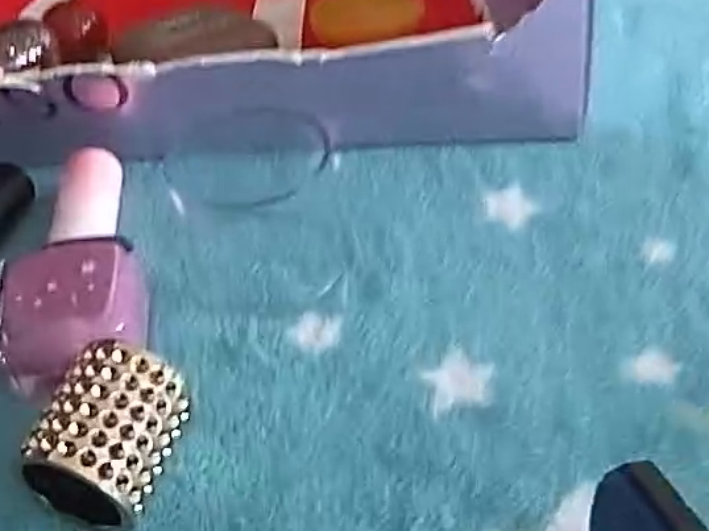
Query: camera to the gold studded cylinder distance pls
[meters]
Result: approx. 0.137 m
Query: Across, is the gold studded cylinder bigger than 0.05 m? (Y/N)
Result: N
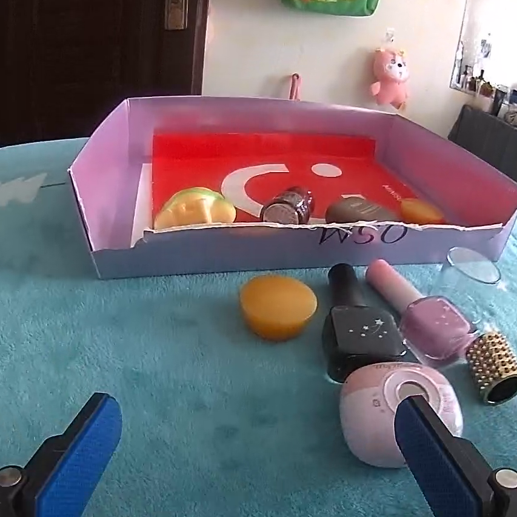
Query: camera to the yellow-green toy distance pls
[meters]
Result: approx. 0.201 m
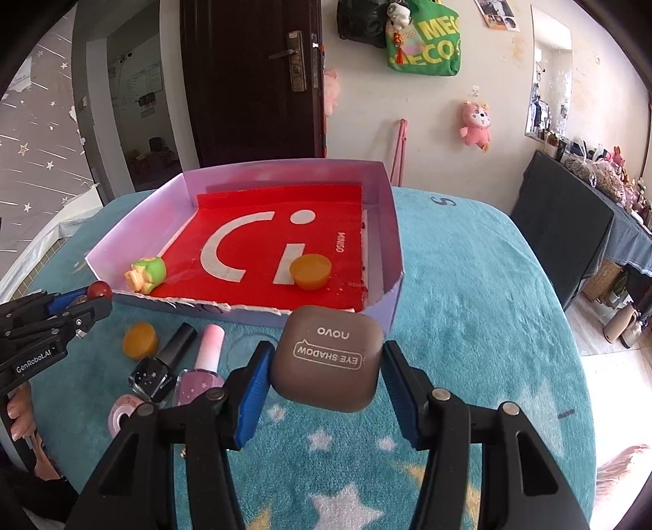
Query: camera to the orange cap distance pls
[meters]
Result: approx. 0.215 m
